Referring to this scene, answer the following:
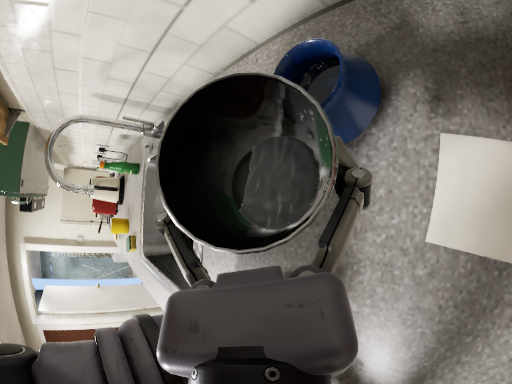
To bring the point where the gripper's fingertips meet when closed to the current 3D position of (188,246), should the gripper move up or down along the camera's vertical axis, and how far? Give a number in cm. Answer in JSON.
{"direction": "down", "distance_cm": 3.5}

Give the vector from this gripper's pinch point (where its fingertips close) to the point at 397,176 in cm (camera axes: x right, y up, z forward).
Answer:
(12.8, 0.2, 5.5)

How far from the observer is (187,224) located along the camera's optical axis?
3.68 inches

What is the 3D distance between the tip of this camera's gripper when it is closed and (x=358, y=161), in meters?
0.14

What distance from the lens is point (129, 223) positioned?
103.5 centimetres

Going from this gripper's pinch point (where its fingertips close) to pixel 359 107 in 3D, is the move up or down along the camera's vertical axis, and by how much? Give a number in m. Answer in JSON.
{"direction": "up", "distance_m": 0.057}

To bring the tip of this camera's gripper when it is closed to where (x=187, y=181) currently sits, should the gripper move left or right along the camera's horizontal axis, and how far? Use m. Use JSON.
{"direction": "left", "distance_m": 0.037}

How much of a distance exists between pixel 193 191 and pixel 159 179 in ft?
0.10

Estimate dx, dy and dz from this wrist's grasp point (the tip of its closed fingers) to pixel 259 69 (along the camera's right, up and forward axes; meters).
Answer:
(0.005, 0.192, 0.218)

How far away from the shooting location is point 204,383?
3.9 centimetres

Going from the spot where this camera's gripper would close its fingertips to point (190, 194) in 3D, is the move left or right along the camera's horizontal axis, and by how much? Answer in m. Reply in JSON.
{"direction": "left", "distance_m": 0.035}

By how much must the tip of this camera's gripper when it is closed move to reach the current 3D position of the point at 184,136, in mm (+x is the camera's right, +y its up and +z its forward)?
(-36, 15, -21)

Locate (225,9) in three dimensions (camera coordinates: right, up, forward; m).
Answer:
(-0.045, 0.271, 0.266)

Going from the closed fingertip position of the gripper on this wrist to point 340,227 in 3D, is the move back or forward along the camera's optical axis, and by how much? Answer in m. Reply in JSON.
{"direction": "back", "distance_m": 0.054}

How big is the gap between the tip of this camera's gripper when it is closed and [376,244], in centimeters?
14.4

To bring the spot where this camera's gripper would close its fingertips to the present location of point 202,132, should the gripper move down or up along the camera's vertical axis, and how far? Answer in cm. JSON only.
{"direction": "up", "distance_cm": 2.0}

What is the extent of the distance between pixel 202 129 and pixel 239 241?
62 mm

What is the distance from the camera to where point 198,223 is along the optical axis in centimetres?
10.4

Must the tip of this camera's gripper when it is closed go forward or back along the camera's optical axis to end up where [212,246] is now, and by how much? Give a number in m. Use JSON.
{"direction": "back", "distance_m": 0.044}
